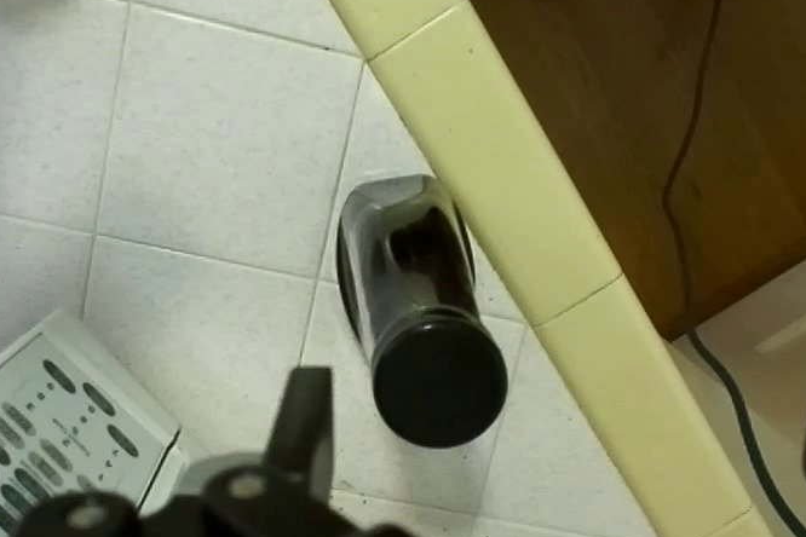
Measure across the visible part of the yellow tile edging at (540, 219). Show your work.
Physical span ≈ 5.4 cm
Opposite edges: (484, 253), (580, 196)
Span in the image = √((580 - 484)² + (253 - 196)²) = 112 px
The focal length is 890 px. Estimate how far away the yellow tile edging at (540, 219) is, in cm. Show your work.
Depth = focal length × physical span / span in the image = 890 × 5.4 / 112 = 42.9 cm
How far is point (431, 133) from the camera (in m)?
0.420
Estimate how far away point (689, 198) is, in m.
1.316
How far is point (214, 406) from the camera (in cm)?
45.0
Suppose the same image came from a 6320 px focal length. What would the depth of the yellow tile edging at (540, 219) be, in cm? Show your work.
Depth = focal length × physical span / span in the image = 6320 × 5.4 / 112 = 304.7 cm
